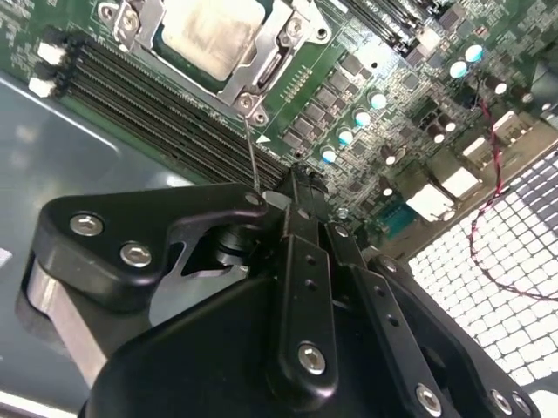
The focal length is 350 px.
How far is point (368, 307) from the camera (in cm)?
8.4
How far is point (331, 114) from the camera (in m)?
0.196
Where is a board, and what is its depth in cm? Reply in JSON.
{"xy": [396, 56], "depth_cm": 17.7}
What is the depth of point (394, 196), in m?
0.225
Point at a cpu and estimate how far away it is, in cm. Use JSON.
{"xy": [214, 30], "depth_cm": 16.8}
